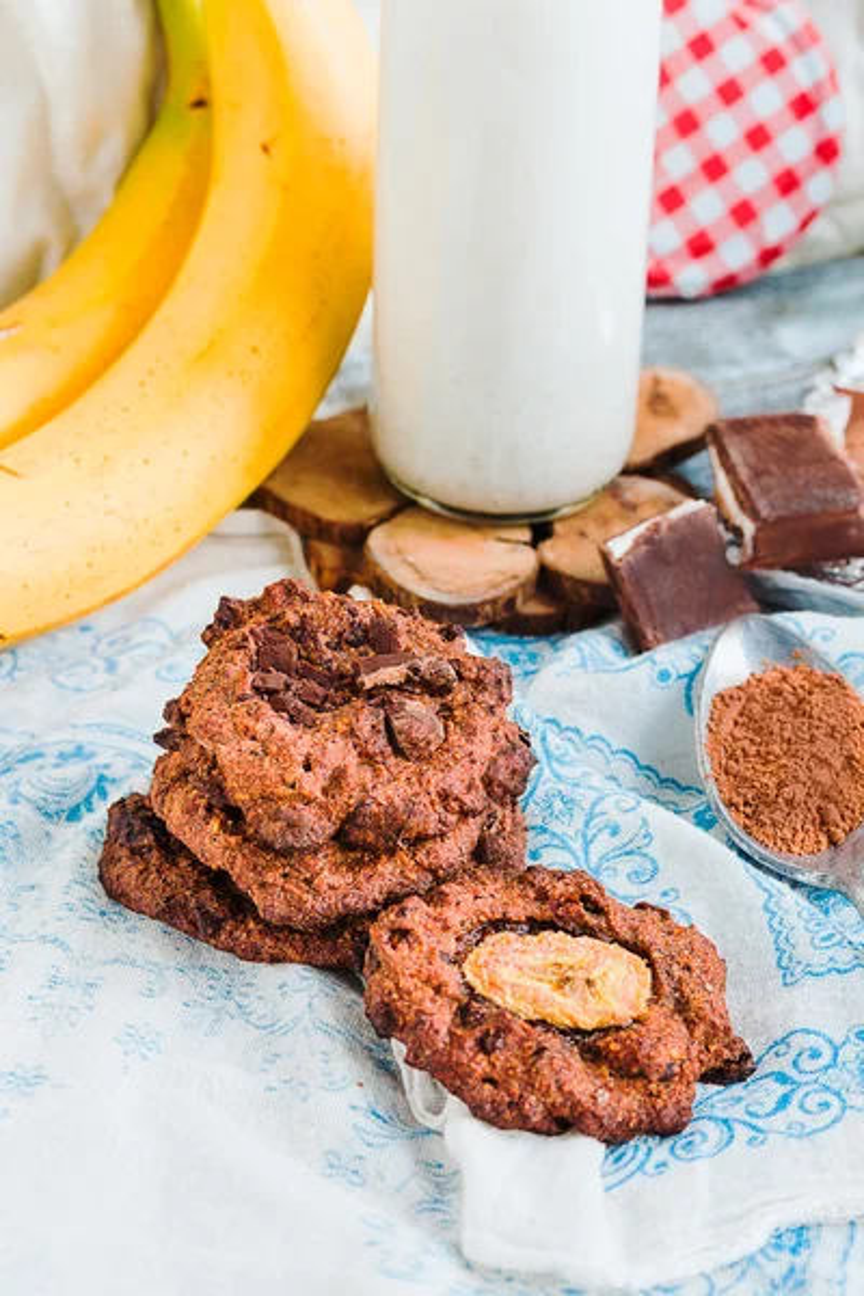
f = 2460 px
1. Checking: how far is the spot at <828, 484> from my camera right now?
Looks like 24 inches.
2. How far do you reckon the chocolate chunk at <675, 575> is from the brown cookie at <547, 981>?
Around 6 inches, point to point.
3. Estimate the camera's range to the wooden slice coaster at <450, 567>.
That's 24 inches.
4. Under 39 inches from the camera, the chocolate chunk at <675, 575>?
Yes
5. How much distance separates the camera from the brown cookie at <547, 981>?
18 inches from the camera.
6. Which one is more distant from the lens: the spot at <370, 741> or the spot at <392, 538>?
It's the spot at <392, 538>.
